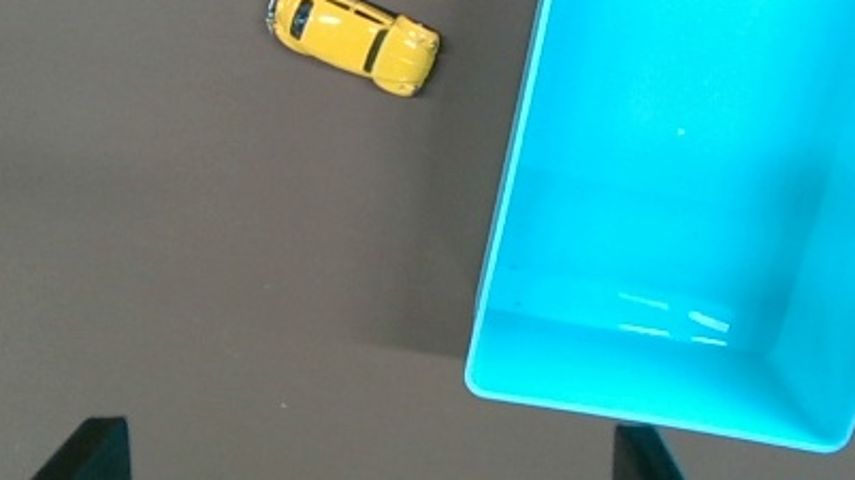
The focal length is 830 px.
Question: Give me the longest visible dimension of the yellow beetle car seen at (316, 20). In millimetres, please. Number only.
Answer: 109

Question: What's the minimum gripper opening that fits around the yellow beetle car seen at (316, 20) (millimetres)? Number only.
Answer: 44

